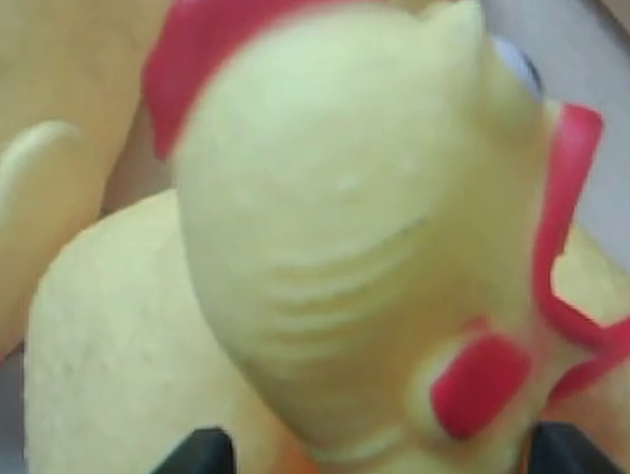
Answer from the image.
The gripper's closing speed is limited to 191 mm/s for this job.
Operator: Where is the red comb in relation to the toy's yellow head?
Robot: The red comb is on top of the yellow head.
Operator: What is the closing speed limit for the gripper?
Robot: The gripper's closing speed limit is 191 mm/s.
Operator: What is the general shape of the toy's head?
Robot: Rounded, like a bulb
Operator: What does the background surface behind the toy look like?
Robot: A plain greyish surface
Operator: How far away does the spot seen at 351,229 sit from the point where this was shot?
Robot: ~0.096 metres
